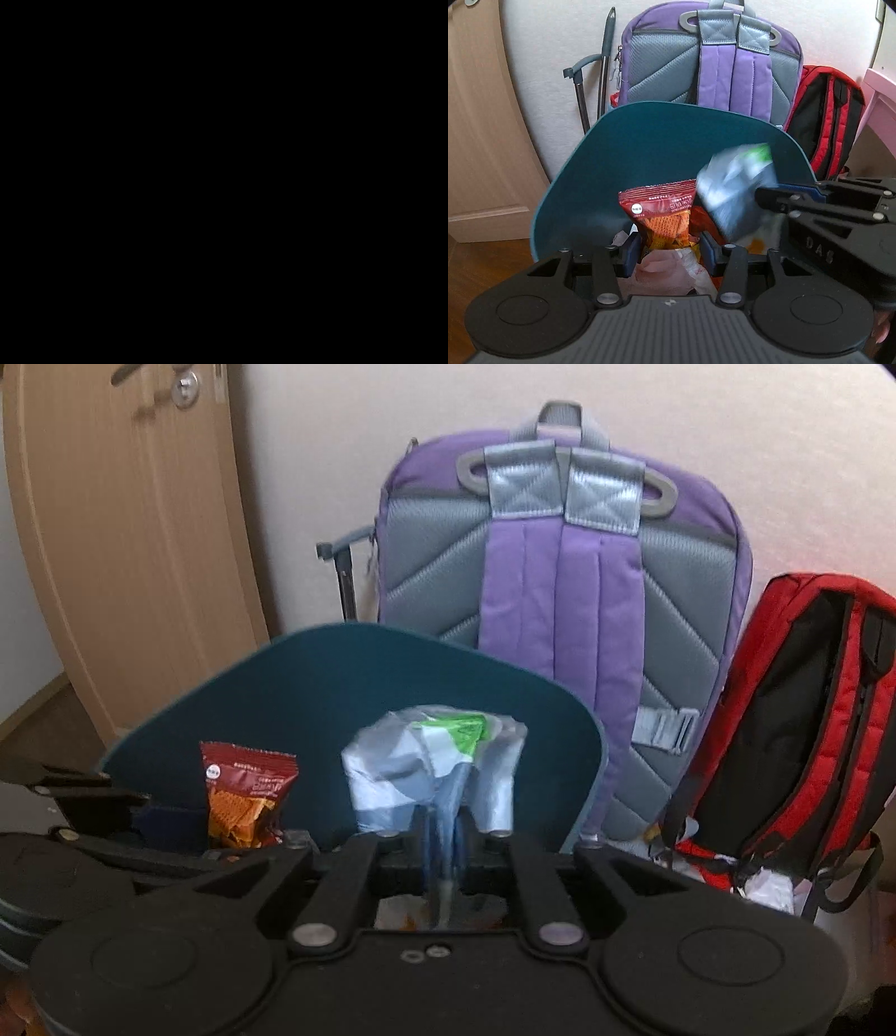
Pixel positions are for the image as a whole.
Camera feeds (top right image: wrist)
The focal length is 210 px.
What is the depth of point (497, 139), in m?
0.41
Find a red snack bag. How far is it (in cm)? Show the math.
Location: (663, 213)
Edges: (656, 185), (663, 249)
Apparent size = √((663 - 656)² + (249 - 185)²) = 64 px
Physical size ≈ 4.4 cm
Depth = focal length × physical size / apparent size = 210 × 4.4 / 64 = 14.4 cm
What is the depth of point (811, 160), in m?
0.44
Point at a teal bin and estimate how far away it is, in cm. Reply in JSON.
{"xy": [605, 179], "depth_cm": 23.5}
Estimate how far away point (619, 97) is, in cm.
31.1
